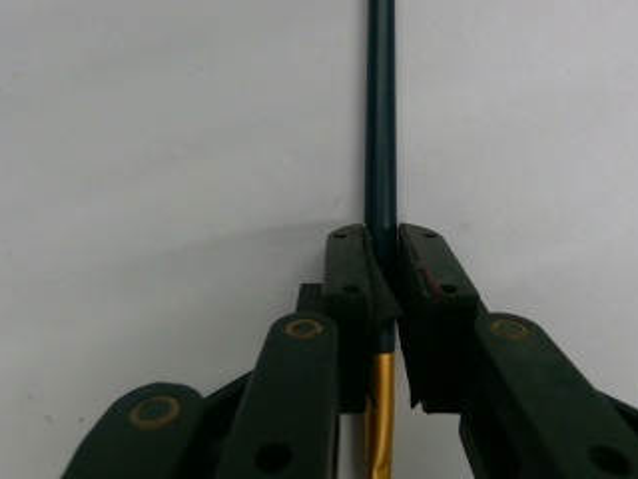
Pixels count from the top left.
How far back from the lens is the thin dark pencil-like stick at column 379, row 120? Roughly is fine.
Answer: About 0.10 metres.
How far into the scene is the point at column 605, row 294, counting from the camera? Roughly is fine.
Answer: About 0.11 metres.
Measure the thin dark pencil-like stick at column 379, row 120 to the point at column 24, row 24, straight line. Roughly is fine.
Answer: About 0.08 metres.
What distance separates the point at column 365, row 64 from the camera? Roughly is fine.
Answer: About 0.10 metres.
What's the depth to the point at column 24, row 24? Roughly is fine.
Answer: About 0.10 metres.
How far apart are the point at column 72, row 426 and the point at column 629, row 220 in real space, point to point? Roughly is fine.
Answer: About 0.15 metres.
